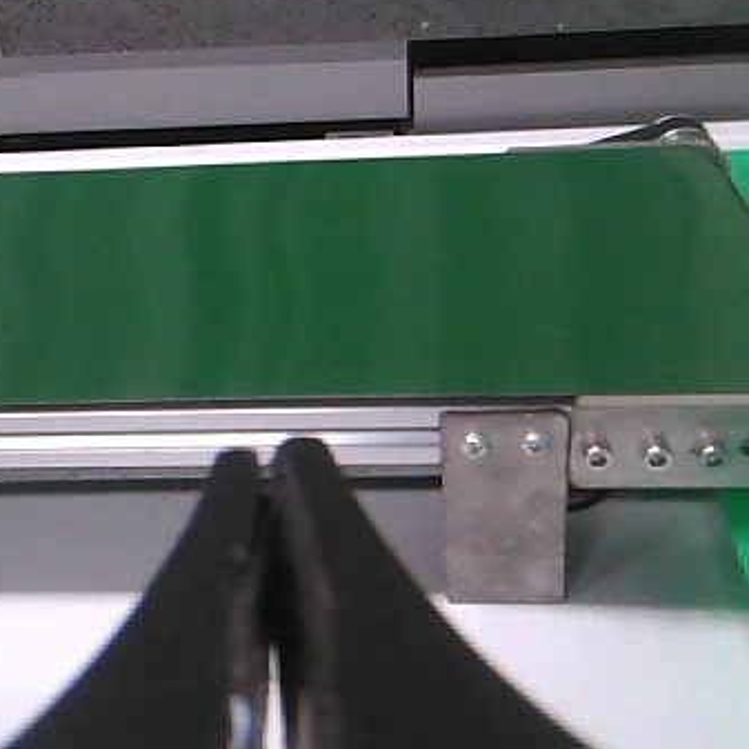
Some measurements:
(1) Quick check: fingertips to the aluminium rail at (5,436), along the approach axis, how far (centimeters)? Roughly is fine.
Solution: Roughly 18cm.
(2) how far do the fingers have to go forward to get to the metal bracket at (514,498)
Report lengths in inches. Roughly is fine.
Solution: 6in.
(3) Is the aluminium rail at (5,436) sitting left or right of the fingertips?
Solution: Looks like left.
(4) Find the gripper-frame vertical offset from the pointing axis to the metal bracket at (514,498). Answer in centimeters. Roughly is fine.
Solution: It's 11cm down.
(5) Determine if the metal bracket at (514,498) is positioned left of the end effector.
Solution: No.
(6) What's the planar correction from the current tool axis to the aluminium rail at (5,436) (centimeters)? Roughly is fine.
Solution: Shift 8cm left and 10cm down.
